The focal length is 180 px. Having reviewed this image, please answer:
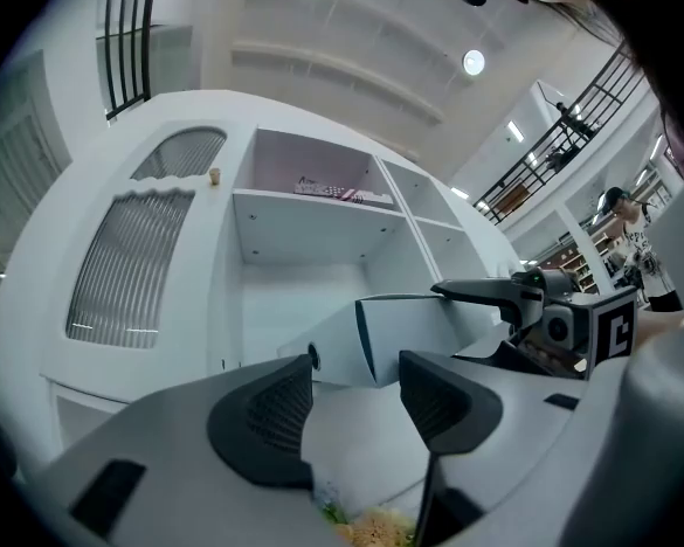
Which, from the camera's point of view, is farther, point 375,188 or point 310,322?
point 375,188

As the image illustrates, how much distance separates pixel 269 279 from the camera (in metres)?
0.48

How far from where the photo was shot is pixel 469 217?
1.38m

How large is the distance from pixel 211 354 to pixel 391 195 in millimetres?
539

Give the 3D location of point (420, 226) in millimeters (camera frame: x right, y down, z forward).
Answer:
(227, -139, 477)

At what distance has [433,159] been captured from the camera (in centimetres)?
465.6

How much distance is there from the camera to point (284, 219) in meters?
0.37

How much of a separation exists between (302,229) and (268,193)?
0.12m

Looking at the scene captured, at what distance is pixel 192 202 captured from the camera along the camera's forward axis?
0.752ft

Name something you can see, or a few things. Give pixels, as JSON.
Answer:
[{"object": "board", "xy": [415, 331]}]

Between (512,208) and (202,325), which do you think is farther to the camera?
(512,208)

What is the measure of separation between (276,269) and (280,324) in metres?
0.16

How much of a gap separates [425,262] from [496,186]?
5.65m

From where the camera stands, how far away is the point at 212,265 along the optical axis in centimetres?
20.2

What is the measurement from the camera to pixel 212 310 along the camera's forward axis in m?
0.20

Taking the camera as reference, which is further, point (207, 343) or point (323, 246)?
point (323, 246)

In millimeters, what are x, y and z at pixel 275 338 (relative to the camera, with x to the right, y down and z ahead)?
(-168, 163, 419)

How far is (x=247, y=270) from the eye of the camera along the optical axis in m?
0.47
